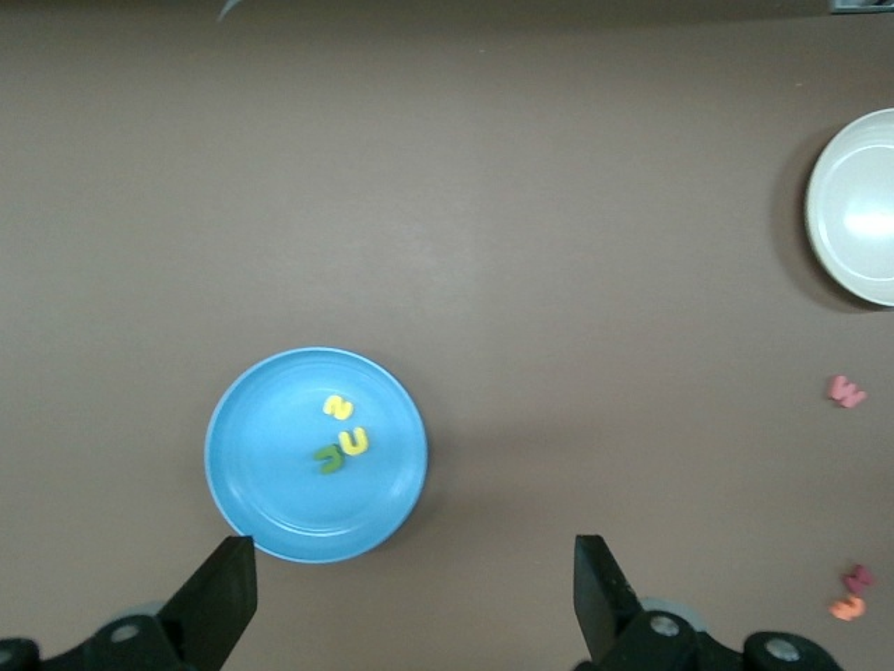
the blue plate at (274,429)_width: 199 mm
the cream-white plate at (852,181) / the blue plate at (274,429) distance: 626 mm
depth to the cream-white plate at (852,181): 546 mm
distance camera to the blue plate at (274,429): 507 mm
